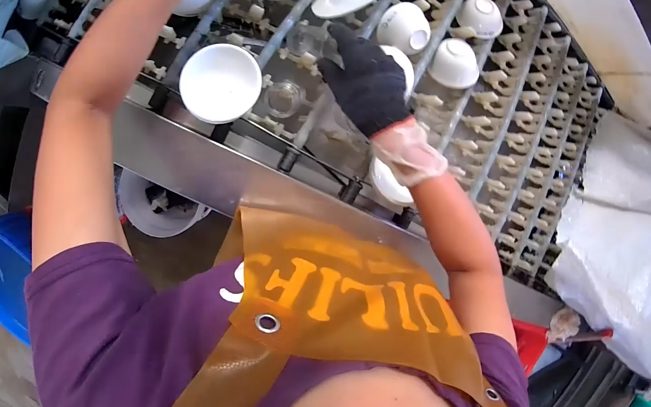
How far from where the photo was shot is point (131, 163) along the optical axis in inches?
13.53

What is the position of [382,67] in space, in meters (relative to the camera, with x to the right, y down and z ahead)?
(0.061, -0.147, 0.310)

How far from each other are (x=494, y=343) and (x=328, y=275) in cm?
16.8

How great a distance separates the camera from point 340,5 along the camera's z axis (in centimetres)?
37.0

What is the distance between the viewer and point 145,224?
0.945 m

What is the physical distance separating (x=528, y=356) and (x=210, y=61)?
3.554 ft

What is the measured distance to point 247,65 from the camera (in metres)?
0.326

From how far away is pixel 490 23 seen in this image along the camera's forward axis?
0.431 m

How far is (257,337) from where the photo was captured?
0.172 m

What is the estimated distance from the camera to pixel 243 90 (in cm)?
33.0

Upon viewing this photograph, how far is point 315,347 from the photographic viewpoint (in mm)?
175

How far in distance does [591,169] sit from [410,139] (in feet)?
2.195

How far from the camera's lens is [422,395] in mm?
156

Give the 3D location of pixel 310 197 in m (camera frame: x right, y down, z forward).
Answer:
(-0.020, -0.008, 0.409)

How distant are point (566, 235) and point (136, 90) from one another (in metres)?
0.897

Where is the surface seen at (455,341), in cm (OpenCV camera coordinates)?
(10.0, 10.9, 21.1)
